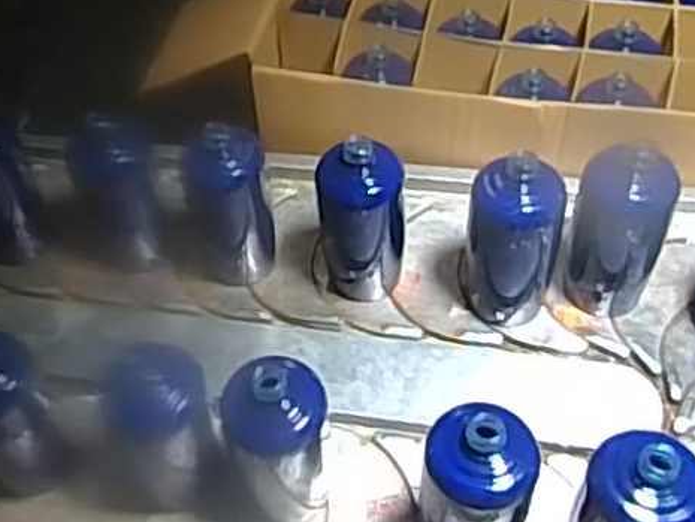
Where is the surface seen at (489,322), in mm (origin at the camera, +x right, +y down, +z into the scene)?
(138, 59, 942)

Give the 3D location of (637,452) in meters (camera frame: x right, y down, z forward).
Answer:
(0.199, 0.132, 0.676)

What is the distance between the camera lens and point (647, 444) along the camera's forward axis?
0.670 meters

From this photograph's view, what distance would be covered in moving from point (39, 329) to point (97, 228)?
0.121 metres

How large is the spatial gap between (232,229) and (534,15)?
0.436m

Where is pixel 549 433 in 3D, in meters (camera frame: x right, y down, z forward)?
(0.179, 0.153, 0.866)

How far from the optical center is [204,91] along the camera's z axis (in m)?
1.071

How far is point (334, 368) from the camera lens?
2.958 ft

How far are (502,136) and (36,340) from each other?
1.737ft

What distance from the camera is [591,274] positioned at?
913 mm

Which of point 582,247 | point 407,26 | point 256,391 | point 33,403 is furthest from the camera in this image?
point 407,26

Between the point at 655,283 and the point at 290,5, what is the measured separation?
0.522 metres

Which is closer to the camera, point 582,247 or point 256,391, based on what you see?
point 256,391

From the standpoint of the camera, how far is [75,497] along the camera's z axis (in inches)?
33.46

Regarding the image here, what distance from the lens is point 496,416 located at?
0.681 metres

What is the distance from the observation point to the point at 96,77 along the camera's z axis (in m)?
2.040

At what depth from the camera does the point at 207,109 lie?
3.524ft

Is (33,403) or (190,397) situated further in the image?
(33,403)

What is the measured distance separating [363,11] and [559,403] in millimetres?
506

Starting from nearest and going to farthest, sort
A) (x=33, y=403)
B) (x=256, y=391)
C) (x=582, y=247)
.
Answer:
(x=256, y=391), (x=33, y=403), (x=582, y=247)

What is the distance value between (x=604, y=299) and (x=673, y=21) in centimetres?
36.0

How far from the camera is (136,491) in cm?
82.3
